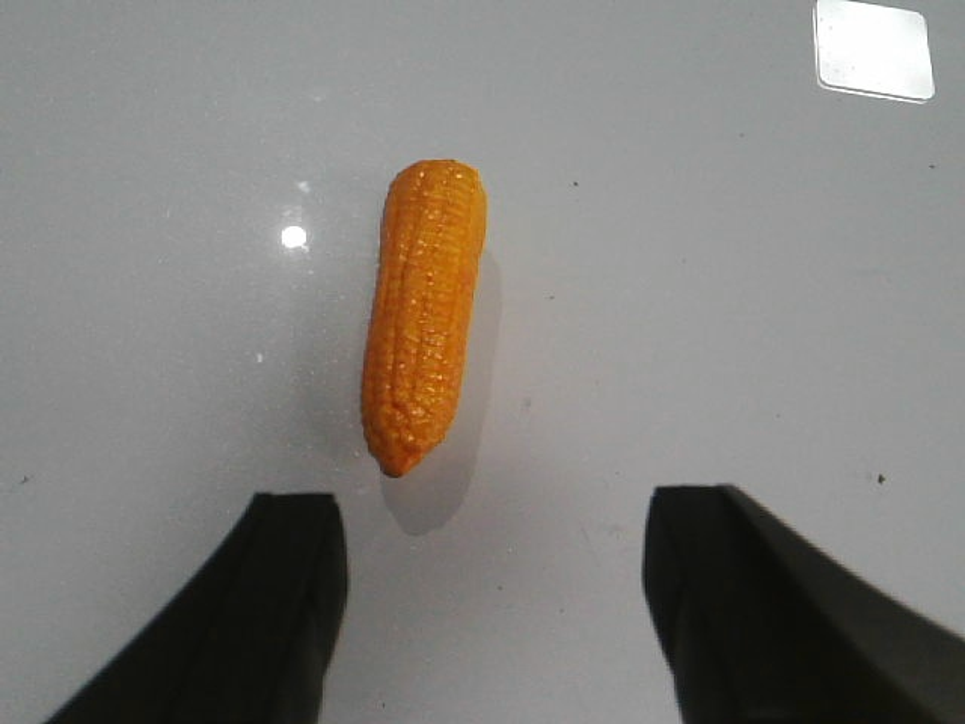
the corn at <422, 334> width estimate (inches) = 1.6
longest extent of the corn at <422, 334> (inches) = 5.2
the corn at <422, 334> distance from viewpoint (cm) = 28.3
